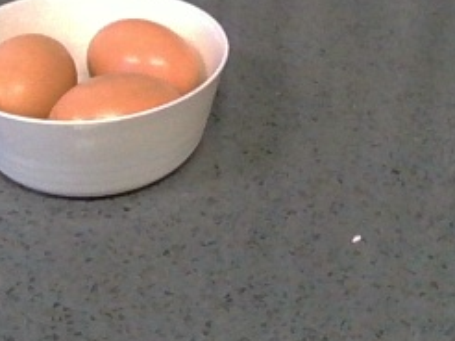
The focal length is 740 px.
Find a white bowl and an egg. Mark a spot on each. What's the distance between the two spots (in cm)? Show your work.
White bowl: pixel (82, 160), depth ≈ 27.6 cm
Egg: pixel (132, 45), depth ≈ 32.7 cm
Offset in the image plane ≈ 4.8 cm
Depth offset = 32.7 - 27.6 = 5.1 cm
Straight-line distance = sqrt(offset in the image plane^2 + depth offset^2) = sqrt(4.8^2 + 5.1^2) = 7.0 cm
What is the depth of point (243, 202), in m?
0.30
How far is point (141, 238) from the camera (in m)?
0.28
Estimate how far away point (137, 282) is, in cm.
26.0
